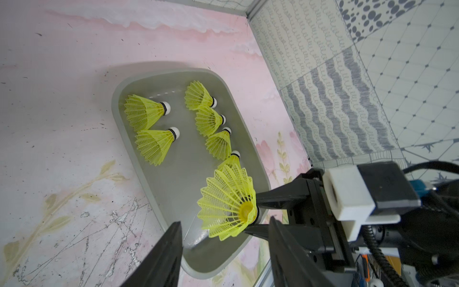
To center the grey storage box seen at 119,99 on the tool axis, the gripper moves 16.6cm to the left and 2.7cm up.
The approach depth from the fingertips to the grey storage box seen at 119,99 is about 18.8cm.
